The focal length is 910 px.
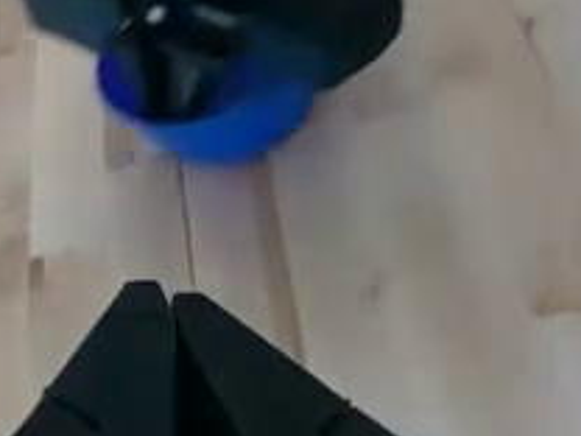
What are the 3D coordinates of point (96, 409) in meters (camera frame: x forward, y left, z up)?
(0.073, 0.016, -0.016)

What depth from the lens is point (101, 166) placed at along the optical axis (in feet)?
1.575

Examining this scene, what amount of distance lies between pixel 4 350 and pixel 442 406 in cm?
20.3

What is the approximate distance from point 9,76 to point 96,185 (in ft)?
0.412

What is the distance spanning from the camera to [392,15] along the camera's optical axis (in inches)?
14.72

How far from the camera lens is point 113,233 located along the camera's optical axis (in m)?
0.450

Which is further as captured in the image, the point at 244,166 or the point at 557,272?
the point at 244,166

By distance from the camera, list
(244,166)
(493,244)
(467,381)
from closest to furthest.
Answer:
1. (467,381)
2. (493,244)
3. (244,166)

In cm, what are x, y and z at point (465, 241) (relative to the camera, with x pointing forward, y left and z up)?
(39.9, -6.9, -0.9)

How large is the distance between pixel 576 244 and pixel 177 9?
0.603 feet

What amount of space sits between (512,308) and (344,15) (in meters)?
0.130

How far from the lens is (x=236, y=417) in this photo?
76 millimetres

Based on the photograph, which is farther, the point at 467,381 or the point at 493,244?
the point at 493,244

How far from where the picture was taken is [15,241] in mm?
465

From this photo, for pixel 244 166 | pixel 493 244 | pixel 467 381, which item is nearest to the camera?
pixel 467 381

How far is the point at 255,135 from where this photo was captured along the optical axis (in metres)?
0.438

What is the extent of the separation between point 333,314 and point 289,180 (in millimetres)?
78

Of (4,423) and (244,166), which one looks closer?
(4,423)

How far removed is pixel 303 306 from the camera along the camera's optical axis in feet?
1.310

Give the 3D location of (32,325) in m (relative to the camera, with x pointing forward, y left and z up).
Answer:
(0.430, 0.126, -0.053)

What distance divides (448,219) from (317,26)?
0.108 meters

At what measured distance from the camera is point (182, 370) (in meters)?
0.085

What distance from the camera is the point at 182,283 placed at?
422mm
